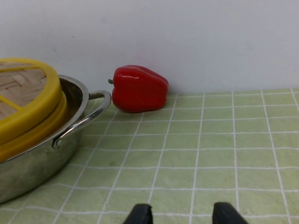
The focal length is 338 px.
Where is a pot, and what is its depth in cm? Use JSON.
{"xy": [17, 175], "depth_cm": 31.5}
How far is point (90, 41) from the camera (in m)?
0.494
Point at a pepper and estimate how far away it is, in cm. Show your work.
Pixel: (138, 90)
Endpoints: (112, 92), (168, 83)
Size in pixels = √((168 - 112)² + (92 - 83)²) = 57 px
Real size ≈ 7.9 cm
Depth = focal length × real size / size in pixels = 338 × 7.9 / 57 = 46.8 cm
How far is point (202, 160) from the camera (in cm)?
36.5
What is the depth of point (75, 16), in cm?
47.5
